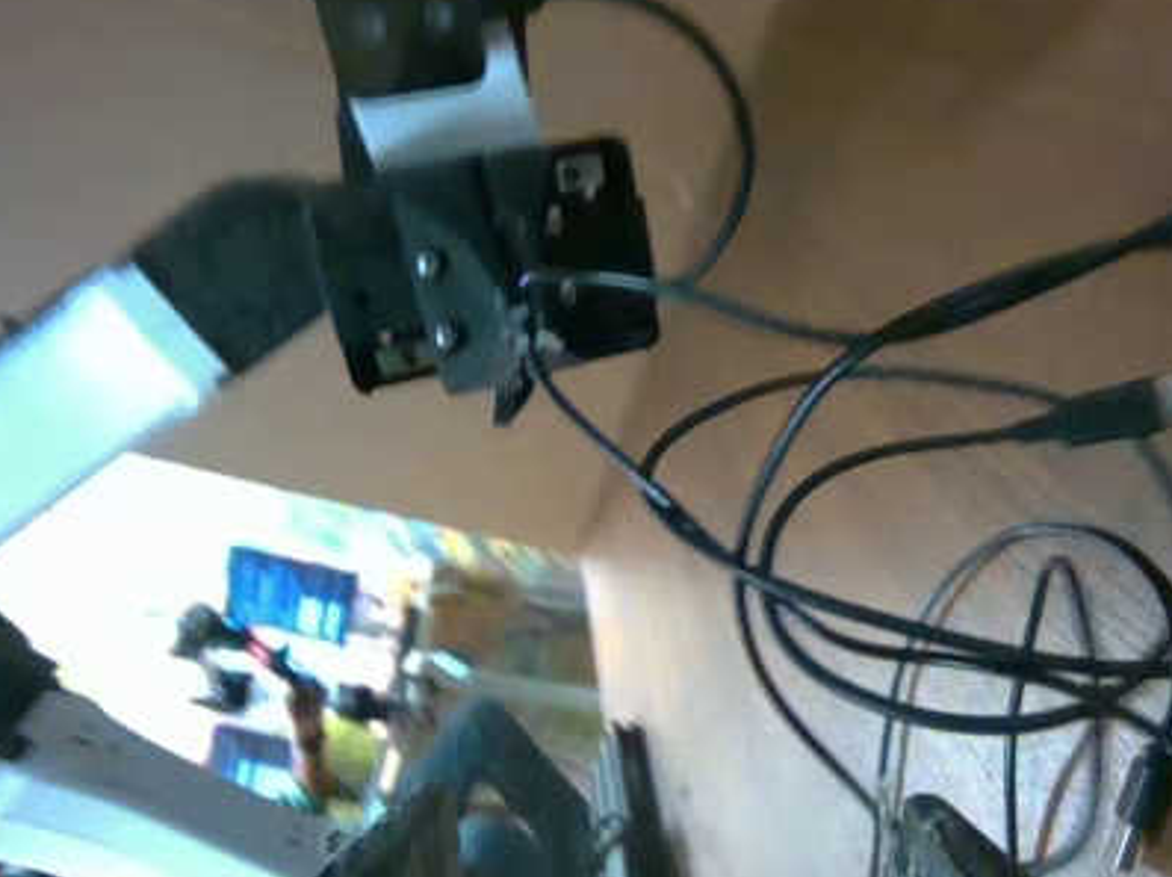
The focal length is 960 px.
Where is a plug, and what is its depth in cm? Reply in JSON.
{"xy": [1155, 769], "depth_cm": 26.2}
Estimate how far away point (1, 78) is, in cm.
74.5
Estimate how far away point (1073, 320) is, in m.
0.347
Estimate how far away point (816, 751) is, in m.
0.446
